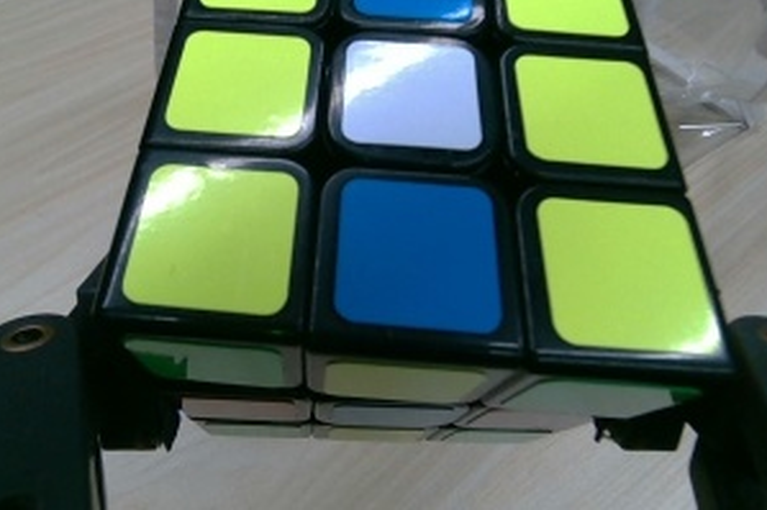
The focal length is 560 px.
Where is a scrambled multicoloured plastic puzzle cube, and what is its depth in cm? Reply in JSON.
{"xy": [409, 267], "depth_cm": 6.6}
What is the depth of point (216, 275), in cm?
6.5
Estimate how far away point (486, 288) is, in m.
0.065
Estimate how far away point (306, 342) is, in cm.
6.3
